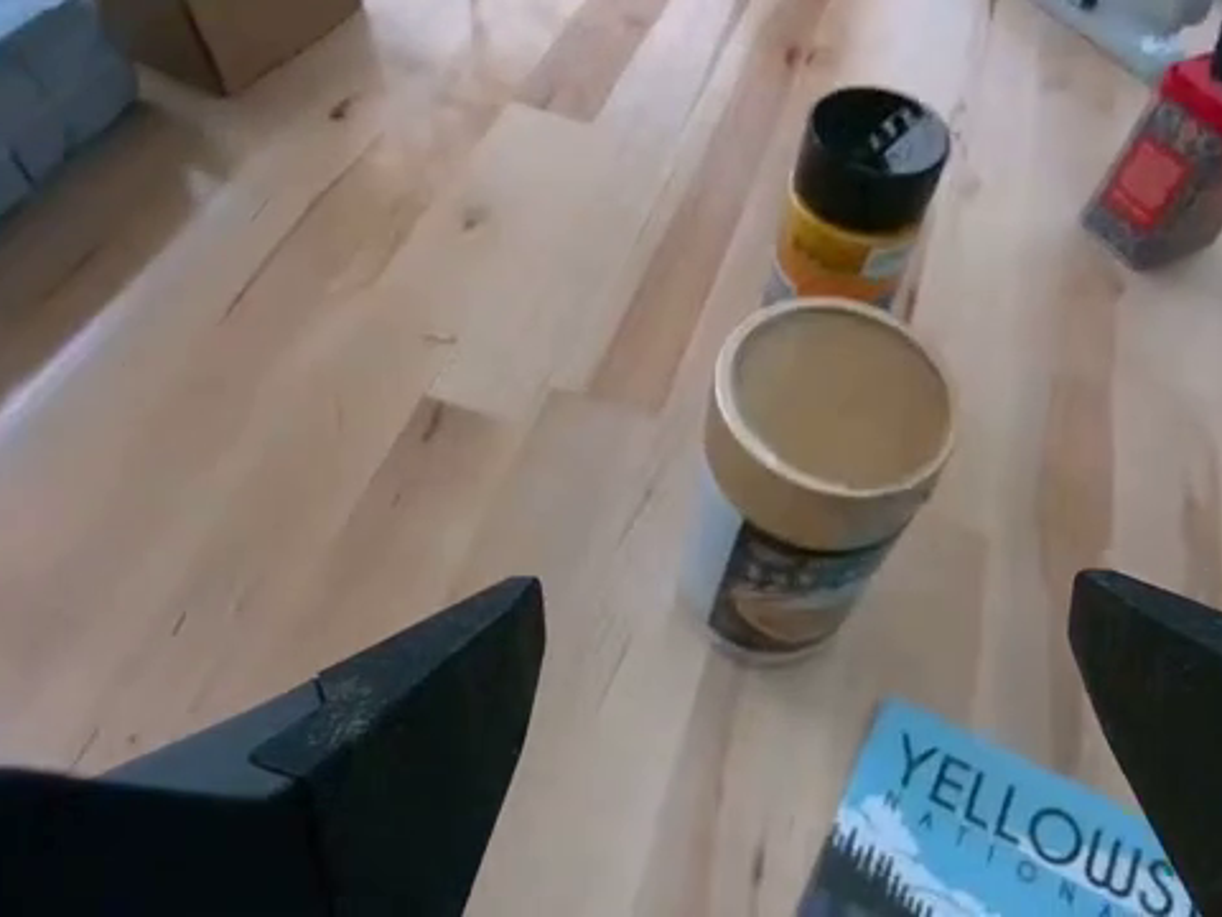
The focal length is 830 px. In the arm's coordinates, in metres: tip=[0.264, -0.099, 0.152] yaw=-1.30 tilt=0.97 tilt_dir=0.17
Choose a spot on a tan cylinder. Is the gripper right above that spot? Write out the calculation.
Tan cylinder: at (831, 472)
Spot straight below the gripper: (683, 846)
Error right in the image ≈ 0.019 m
Error up in the image ≈ 0.055 m
Image right, in the arm's axes = (cos(yaw), sin(yaw)) = (cos(-1.30), sin(-1.30)) = (0.267, -0.964)
Image up, in the arm's axes = (-sin(yaw), cos(yaw)) = (0.964, 0.267)
Move = error right × image right + error up × image up = 0.019 × (0.267, -0.964) + 0.055 × (0.964, 0.267) = (0.058, -0.004) m
New position = tip + move = (0.264, -0.099) + (0.058, -0.004) = (0.322, -0.103) m
Distance to move = √(0.058² + (-0.004)²) = 0.058 m
Lined up (within 0.02 m)? 0.058 ≥ 0.02, so no
